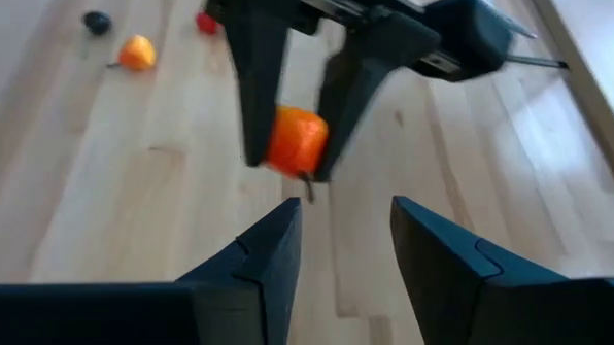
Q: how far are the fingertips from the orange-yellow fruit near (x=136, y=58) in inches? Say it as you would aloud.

twelve inches

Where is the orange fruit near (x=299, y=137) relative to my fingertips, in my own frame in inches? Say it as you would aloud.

left by one inch / up by one inch / forward by one inch

